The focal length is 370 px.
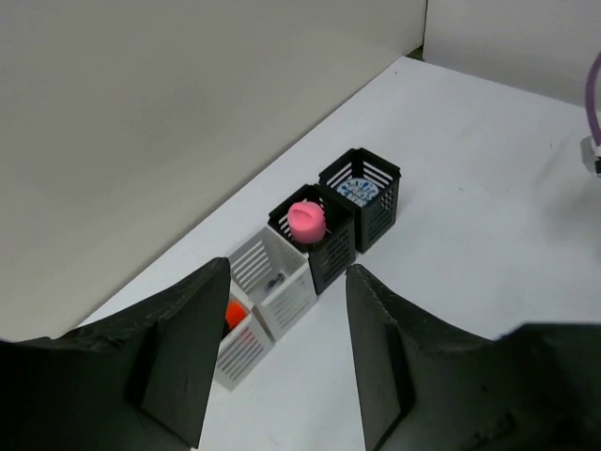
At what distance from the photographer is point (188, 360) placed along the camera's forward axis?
10.0 centimetres

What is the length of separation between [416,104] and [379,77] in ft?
0.41

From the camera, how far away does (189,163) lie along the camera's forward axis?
1.773 ft

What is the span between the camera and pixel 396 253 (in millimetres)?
521

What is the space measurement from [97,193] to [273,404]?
0.33m

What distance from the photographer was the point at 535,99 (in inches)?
26.47

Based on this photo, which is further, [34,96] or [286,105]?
[286,105]

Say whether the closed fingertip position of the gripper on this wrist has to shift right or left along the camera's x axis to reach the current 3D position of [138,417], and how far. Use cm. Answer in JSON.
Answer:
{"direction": "left", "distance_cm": 2.5}

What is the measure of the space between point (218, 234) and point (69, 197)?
216 mm

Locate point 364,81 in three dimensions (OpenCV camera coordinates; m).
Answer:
(0.134, -0.307, 0.766)

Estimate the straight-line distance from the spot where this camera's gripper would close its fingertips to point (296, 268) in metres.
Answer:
0.32

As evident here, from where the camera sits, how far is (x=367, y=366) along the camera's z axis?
0.10 metres

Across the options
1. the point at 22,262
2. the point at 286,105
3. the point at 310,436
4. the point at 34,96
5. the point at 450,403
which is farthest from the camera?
the point at 286,105

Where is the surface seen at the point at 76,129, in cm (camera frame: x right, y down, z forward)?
(-24.5, -10.9, 39.9)

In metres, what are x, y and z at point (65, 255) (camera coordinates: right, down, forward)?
(-0.299, 0.033, 0.464)

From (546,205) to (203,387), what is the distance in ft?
1.89

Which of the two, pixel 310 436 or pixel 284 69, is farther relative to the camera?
pixel 284 69

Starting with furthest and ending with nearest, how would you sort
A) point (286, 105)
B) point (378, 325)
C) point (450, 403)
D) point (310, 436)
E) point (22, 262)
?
point (286, 105)
point (22, 262)
point (310, 436)
point (378, 325)
point (450, 403)

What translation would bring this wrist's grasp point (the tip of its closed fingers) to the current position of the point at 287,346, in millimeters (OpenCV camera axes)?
(-10, 131, 314)

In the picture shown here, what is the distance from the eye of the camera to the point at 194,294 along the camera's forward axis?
10.6cm

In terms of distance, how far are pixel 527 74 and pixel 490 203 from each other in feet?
1.20

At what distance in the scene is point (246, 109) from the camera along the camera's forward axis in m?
0.57

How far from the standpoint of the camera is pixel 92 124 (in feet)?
1.34

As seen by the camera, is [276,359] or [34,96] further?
[276,359]

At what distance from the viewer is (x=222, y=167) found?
59.4cm

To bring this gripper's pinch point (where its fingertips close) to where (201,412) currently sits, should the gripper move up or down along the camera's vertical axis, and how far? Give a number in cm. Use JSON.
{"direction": "down", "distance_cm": 4.1}

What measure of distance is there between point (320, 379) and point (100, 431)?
1.318 feet
